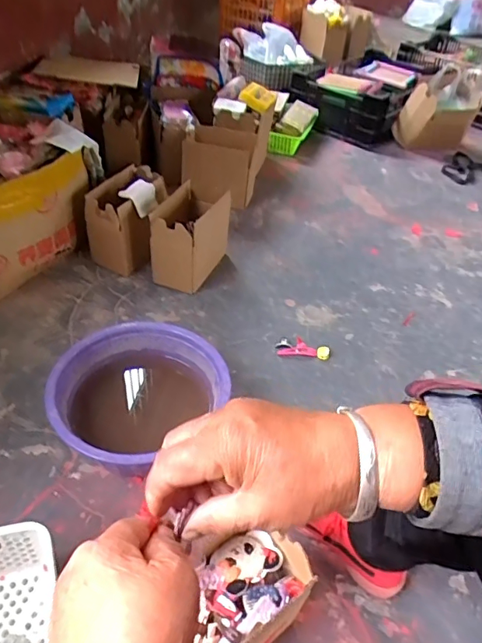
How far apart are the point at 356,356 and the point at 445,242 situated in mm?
625

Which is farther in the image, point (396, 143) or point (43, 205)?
point (396, 143)

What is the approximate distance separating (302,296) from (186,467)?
3.183ft

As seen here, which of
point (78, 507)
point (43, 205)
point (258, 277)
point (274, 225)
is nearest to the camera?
point (78, 507)

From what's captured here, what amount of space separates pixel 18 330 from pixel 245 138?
2.925 feet

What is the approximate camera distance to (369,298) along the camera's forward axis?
1217 mm

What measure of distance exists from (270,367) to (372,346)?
24.4 cm

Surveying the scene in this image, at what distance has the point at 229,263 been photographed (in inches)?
49.94

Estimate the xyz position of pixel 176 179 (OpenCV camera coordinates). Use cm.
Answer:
(-21.4, -46.8, 161.1)

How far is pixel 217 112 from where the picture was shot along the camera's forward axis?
1537mm

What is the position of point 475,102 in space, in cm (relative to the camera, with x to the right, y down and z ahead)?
(89.8, -83.8, 186.9)

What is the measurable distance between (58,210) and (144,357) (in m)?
0.439

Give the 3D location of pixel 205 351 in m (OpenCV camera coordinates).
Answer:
(-0.065, 0.055, 0.899)

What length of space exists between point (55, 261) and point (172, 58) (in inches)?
33.77

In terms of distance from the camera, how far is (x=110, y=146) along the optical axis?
154.9cm

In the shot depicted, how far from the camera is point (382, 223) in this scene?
1539mm

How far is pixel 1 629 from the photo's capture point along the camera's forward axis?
24.50 inches

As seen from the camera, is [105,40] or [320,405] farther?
[105,40]

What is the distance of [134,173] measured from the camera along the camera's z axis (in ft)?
4.177

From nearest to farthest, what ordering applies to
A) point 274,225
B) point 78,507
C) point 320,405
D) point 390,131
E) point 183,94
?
point 78,507, point 320,405, point 274,225, point 183,94, point 390,131

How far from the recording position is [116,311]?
3.668 feet

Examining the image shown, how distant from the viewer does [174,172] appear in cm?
158.6
